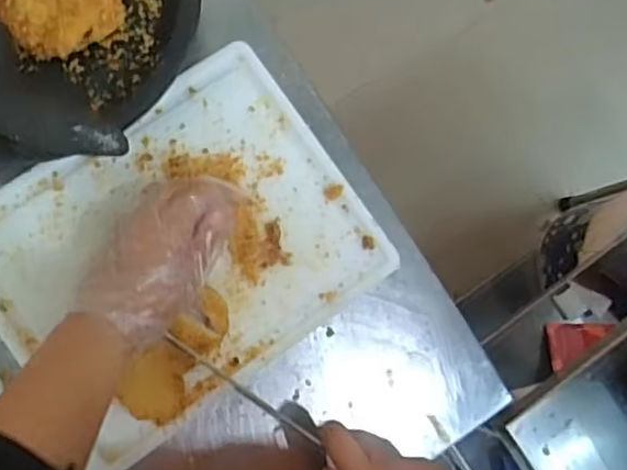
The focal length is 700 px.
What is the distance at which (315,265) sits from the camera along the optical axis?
0.59m

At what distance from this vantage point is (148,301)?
477mm

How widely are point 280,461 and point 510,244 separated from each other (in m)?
1.39

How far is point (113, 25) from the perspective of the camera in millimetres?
543

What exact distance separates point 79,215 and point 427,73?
139.2 centimetres

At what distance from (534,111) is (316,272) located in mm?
1237

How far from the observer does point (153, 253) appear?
48.5 centimetres

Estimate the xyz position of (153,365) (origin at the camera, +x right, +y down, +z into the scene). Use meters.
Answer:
(-0.124, 0.101, 0.532)

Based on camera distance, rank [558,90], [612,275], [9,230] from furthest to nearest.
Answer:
[558,90], [612,275], [9,230]

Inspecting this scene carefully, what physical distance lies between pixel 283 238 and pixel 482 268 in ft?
4.57

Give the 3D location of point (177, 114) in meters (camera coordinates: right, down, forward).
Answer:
(-0.115, -0.102, 0.583)

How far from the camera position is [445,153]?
6.219 feet

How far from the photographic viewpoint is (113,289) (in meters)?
0.48

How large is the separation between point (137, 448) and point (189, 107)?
0.28m

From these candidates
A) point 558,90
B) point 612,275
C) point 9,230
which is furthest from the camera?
point 558,90

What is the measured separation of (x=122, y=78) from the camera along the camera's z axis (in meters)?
0.55

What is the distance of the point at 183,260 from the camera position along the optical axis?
494mm

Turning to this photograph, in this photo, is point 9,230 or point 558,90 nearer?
point 9,230

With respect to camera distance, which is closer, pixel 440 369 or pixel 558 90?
pixel 440 369

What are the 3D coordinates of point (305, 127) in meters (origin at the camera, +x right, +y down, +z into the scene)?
(-0.007, -0.093, 0.608)

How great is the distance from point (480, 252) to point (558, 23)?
24.43 inches

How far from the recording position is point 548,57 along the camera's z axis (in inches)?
62.61

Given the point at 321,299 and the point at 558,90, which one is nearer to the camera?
the point at 321,299
